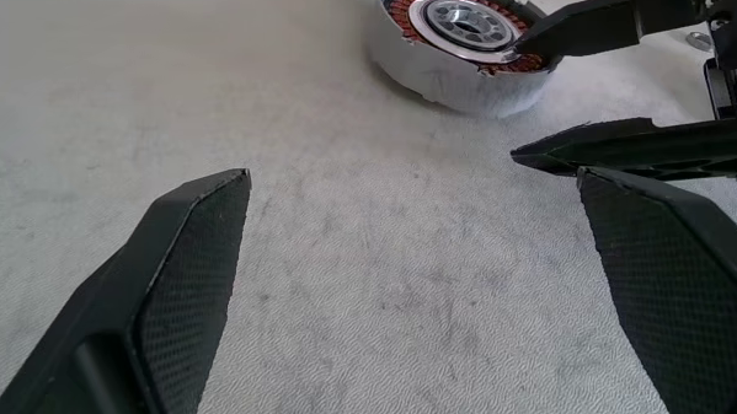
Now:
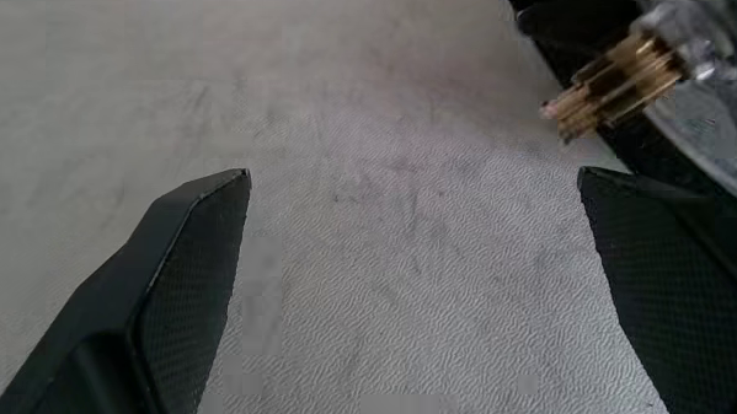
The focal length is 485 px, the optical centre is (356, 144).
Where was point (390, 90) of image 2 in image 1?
[426, 200]
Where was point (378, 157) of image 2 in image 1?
[416, 266]
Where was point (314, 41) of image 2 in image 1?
[359, 150]
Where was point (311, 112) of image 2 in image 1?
[359, 220]
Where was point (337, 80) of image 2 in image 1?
[380, 189]
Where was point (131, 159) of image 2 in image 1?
hidden
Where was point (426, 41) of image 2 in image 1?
[457, 152]
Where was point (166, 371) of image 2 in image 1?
on the gripper
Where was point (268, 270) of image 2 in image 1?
[326, 371]
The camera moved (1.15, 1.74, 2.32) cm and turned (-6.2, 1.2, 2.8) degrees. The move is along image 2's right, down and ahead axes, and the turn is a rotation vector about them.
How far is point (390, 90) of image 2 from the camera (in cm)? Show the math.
Same point in image 1: (426, 200)
Lens distortion: small
With the camera's turn undone = (426, 200) rotated by (6.2, -1.2, -2.8) degrees = (417, 144)
Disparity in y = 144 - 90 = 54 px
Pixels from centre = 144 - 144 = 0 px
Depth = (focal length * move down - pixels from centre * move ahead) / disparity = (485 * 1.74 - 0 * 2.32) / 54 = (843.9 - 0) / 54 = 843.9 / 54 = 15.6 cm
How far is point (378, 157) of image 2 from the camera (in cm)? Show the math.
Same point in image 1: (416, 266)
Lens distortion: small
With the camera's turn undone = (416, 266) rotated by (6.2, -1.2, -2.8) degrees = (409, 209)
Disparity in y = 209 - 157 = 52 px
Pixels from centre = 209 - 144 = 65 px
Depth = (focal length * move down - pixels from centre * move ahead) / disparity = (485 * 1.74 - 65 * 2.32) / 52 = (843.9 - 150.8) / 52 = 693.1 / 52 = 13.3 cm
